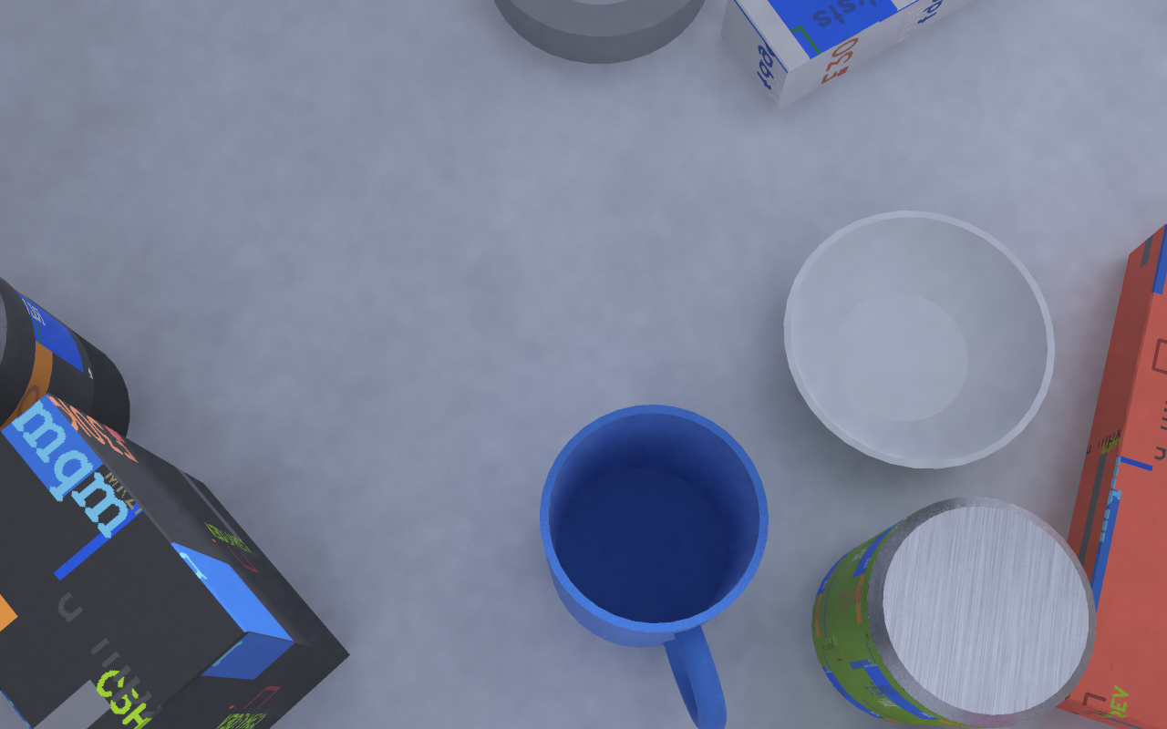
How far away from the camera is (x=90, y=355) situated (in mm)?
490

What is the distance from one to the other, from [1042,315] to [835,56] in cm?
14.6

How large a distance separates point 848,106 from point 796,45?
0.049m

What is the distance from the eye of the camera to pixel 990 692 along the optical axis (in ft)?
1.255

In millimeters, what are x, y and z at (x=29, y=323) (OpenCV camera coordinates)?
(-197, -15, 431)

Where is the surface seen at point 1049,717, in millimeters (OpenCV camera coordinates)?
(187, 142, 486)

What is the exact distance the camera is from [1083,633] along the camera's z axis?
38.7cm

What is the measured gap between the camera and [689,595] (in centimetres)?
49.5

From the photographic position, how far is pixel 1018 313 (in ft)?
1.668

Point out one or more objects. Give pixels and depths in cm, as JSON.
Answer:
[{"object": "bowl", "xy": [919, 339], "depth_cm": 52.5}]

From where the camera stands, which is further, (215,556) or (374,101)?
(374,101)

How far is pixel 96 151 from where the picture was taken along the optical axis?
55.4cm

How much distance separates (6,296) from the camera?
0.419 meters

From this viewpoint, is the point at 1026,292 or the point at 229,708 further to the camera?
the point at 1026,292

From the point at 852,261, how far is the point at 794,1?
0.118 metres

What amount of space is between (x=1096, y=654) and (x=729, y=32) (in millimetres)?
308

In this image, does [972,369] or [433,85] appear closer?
[972,369]

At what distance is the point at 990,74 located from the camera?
22.21 inches
